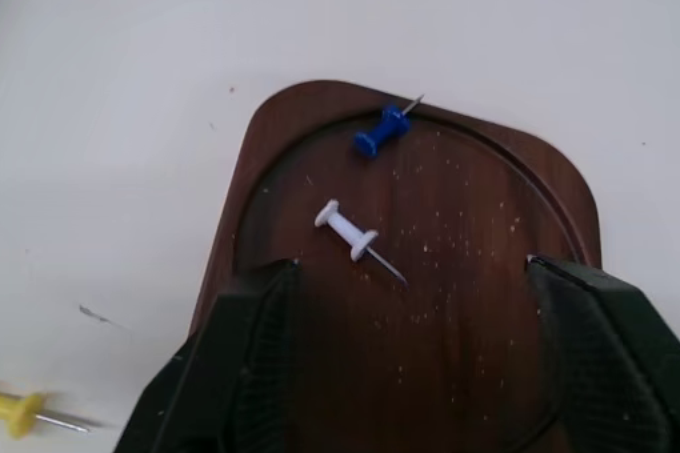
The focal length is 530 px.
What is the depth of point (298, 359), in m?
0.104
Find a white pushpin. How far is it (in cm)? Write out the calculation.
Position in the image: (354, 235)
Edges: (322, 209), (407, 283)
Span in the image = √((407 - 322)² + (283 - 209)²) = 113 px
Actual span ≈ 2.6 cm
Depth = focal length · actual span / span in the image = 530 · 2.6 / 113 = 12.2 cm
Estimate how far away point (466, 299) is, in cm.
12.3
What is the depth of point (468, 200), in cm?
13.5
